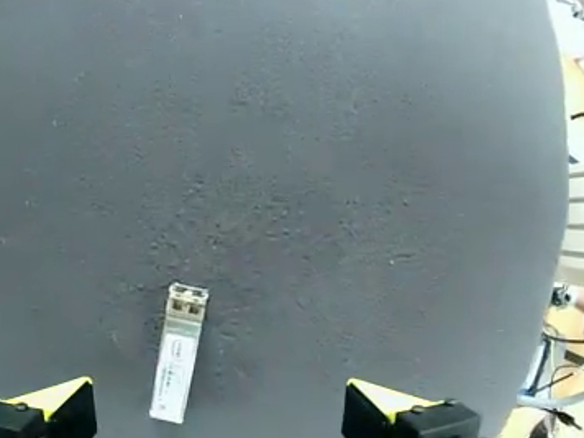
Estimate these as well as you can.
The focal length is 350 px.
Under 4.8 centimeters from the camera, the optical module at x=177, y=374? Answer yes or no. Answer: no
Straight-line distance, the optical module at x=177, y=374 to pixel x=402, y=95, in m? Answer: 0.154 meters
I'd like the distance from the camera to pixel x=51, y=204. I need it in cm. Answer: 11.6 centimeters
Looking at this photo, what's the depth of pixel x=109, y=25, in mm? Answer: 124 millimeters
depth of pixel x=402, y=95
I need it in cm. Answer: 14.9 centimeters
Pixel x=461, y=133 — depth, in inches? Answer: 6.1 inches
